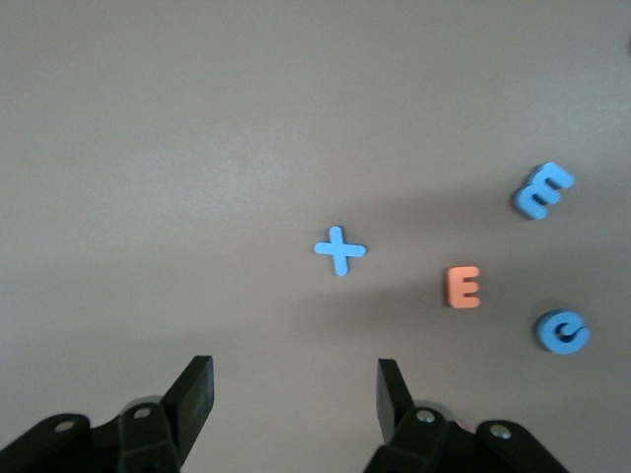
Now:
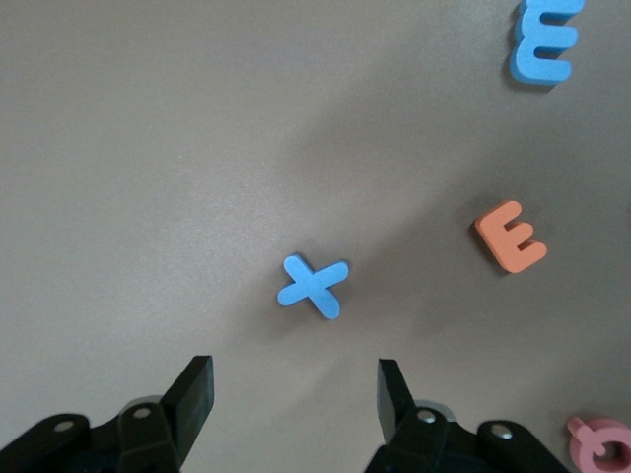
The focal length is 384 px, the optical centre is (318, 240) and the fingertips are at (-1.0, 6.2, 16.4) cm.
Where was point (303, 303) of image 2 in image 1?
[328, 257]
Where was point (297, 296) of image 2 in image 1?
[327, 251]
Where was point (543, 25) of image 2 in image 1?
[545, 184]
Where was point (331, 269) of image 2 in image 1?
[355, 247]
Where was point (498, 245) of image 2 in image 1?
[454, 287]
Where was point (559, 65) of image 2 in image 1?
[541, 209]
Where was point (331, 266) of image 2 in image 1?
[356, 245]
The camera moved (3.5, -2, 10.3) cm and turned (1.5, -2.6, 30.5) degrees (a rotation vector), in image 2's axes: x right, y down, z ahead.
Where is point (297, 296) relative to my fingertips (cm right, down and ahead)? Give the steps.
In image 1: (327, 251)
Lens distortion: small
With the camera's turn undone = (327, 251) rotated by (-1.5, 2.6, -30.5) degrees = (351, 250)
Shift in x = 351 - 297 = 54 px
Pixels from centre = 351 - 318 = 33 px
Depth = (focal length · move right - pixels from centre · move ahead) / shift = (384 · 3.5 - 33 · 10.3) / 54 = (1344 - 339.9) / 54 = 1004.1 / 54 = 18.6 cm
Right of the camera = (x - centre x) · depth / focal length = (297 - 318) · 18.6 / 384 = -1.0 cm
Down from the camera = (y - centre y) · depth / focal length = (296 - 240) · 18.6 / 384 = 2.7 cm
Offset = (right, down, depth) - fingertips = (-1.0, 2.7, 18.6) - (-1.0, 6.2, 16.4) = (0.0, -3.5, 2.2) cm
Between the fingers? no
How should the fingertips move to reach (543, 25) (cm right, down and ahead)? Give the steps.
In image 1: (545, 184)
Lens distortion: small
With the camera's turn undone = (545, 184) rotated by (-1.5, 2.6, -30.5) degrees = (508, 79)
Shift in y = 79 - 25 = 54 px
Pixels from centre = 79 - 240 = -161 px
Depth = (focal length · move down - pixels from centre · move ahead) / shift = (384 · (-2) - (-161) · 10.3) / 54 = (-768 - (-1658.3)) / 54 = 890.3 / 54 = 16.5 cm
Right of the camera ≈ 9.8 cm
Down from the camera ≈ -9.4 cm
Offset = (right, down, depth) - fingertips = (9.8, -9.4, 16.5) - (-1.0, 6.2, 16.4) = (10.8, -15.6, 0.1) cm
Between the fingers? no
